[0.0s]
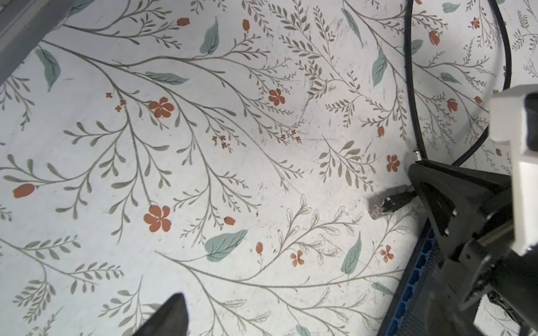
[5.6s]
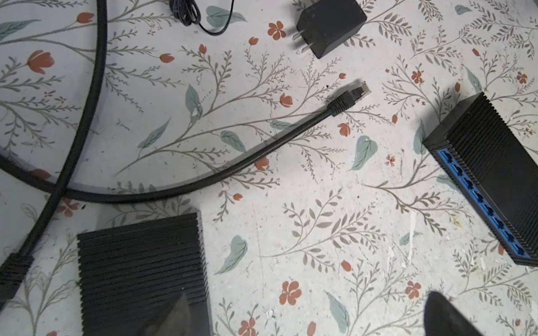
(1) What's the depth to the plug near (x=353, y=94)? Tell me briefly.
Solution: Depth: 242 millimeters.
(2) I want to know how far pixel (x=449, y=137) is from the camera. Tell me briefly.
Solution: Close to 229 millimeters.
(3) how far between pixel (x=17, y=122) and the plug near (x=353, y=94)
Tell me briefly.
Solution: Straight line: 242 millimeters.
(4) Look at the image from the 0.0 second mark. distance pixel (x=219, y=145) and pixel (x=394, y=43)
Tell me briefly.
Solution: Roughly 206 millimeters.
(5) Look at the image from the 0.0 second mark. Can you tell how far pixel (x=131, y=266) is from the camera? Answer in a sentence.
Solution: Its depth is about 218 millimeters.
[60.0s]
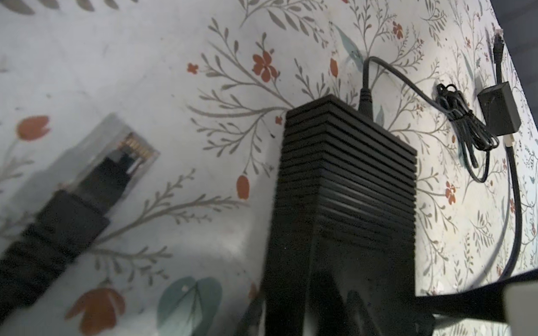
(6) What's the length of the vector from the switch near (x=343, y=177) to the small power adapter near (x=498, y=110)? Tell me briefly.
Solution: Just about 284 millimeters.
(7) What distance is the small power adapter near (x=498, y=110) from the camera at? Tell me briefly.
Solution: Close to 278 millimeters.
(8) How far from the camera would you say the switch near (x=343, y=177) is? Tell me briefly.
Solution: Estimated at 108 millimeters.
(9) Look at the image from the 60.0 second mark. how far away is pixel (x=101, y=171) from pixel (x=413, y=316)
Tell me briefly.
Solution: Around 127 millimeters.
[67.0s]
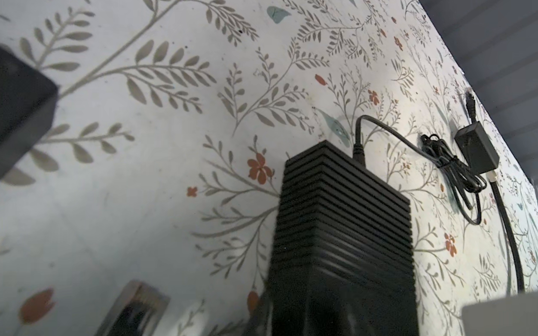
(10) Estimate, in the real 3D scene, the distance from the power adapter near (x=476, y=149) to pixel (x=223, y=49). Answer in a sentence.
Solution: The distance is about 303 millimeters.
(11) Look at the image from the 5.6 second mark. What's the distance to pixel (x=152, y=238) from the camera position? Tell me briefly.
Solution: Somewhere near 189 millimeters.
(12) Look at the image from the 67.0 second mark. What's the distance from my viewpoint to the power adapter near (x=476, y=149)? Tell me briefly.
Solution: Roughly 300 millimeters from the viewpoint.
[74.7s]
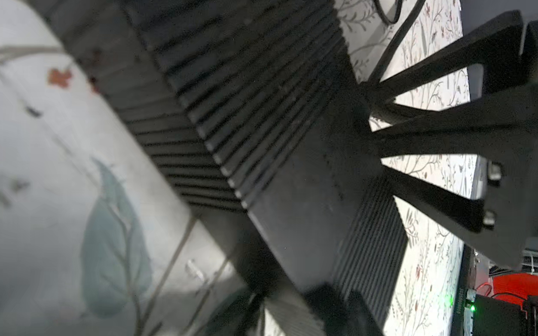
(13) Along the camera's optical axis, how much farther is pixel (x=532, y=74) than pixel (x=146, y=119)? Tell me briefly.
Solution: 34 millimeters behind.
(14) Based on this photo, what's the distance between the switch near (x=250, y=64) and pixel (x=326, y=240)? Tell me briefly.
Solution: 53 millimeters or so.
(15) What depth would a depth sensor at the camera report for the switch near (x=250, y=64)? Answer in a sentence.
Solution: It's roughly 66 millimeters from the lens.
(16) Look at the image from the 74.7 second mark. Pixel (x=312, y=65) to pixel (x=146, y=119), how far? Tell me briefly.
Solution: 46 millimeters
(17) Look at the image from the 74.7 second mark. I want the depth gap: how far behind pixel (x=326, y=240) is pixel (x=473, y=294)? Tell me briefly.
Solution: Close to 272 millimeters.
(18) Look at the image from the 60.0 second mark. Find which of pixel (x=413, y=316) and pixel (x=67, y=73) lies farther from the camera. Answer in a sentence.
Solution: It would be pixel (x=413, y=316).
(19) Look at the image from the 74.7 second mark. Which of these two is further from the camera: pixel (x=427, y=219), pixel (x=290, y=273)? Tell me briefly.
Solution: Pixel (x=427, y=219).
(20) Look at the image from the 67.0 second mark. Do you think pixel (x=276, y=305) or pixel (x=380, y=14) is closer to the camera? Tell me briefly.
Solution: Pixel (x=276, y=305).
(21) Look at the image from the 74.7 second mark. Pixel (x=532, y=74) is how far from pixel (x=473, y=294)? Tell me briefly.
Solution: Around 362 millimeters, point to point.
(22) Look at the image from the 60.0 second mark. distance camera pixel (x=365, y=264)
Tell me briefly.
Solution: Roughly 108 millimeters.
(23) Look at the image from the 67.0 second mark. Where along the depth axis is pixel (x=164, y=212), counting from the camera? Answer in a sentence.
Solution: Its depth is about 105 millimeters.
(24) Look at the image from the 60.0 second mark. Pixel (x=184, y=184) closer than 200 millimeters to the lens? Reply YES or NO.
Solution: YES.
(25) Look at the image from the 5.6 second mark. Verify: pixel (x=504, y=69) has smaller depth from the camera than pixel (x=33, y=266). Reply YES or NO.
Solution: NO.
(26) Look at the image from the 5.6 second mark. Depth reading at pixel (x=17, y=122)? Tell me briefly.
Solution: Roughly 212 millimeters.
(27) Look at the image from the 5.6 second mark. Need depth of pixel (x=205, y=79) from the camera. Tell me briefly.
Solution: About 233 millimeters from the camera.
